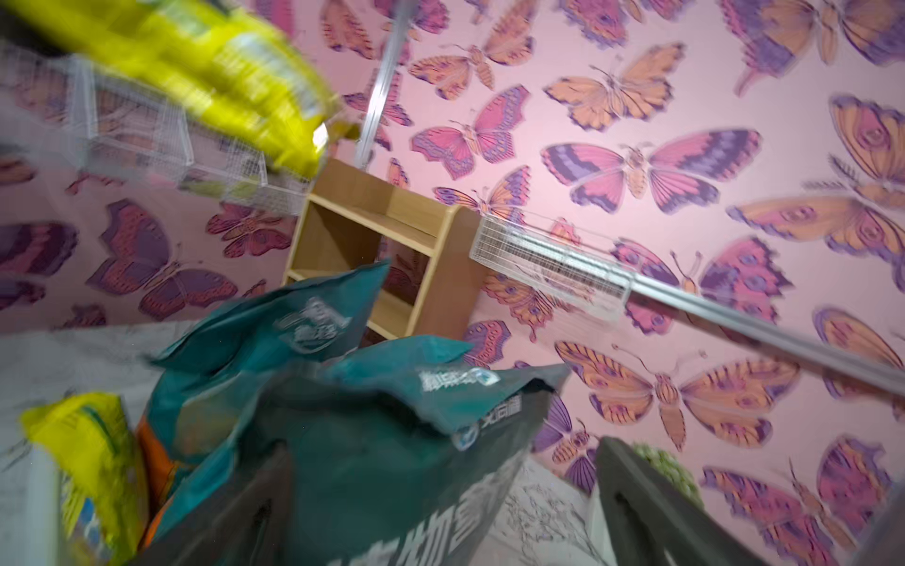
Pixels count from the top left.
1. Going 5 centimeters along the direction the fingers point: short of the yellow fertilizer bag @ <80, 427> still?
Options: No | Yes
Yes
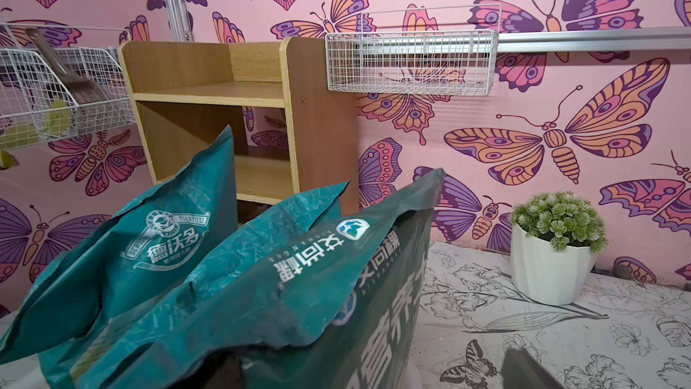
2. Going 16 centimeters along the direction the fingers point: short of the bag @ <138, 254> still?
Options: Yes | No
No
